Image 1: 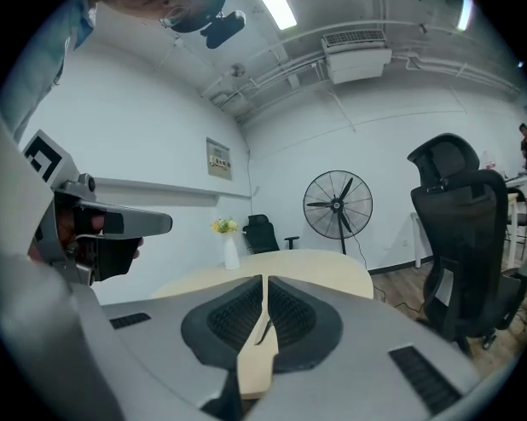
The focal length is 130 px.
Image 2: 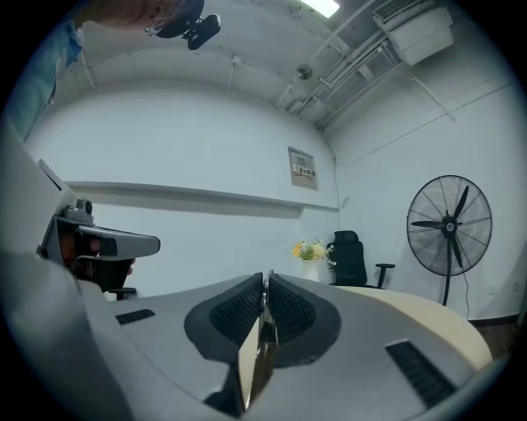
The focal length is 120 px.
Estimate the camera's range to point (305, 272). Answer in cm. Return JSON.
{"estimate_cm": 56}
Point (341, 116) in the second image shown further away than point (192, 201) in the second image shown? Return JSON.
{"estimate": true}
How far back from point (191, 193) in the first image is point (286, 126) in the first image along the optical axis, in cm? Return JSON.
{"estimate_cm": 62}
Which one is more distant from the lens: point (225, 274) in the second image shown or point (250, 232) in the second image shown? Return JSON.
{"estimate": "point (250, 232) in the second image shown"}
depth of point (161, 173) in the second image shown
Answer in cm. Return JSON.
{"estimate_cm": 82}
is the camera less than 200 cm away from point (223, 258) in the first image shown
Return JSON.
{"estimate": true}
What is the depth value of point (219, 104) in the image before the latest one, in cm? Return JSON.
{"estimate_cm": 178}
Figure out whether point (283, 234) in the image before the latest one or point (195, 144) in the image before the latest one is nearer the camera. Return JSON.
{"estimate": "point (195, 144) in the image before the latest one"}
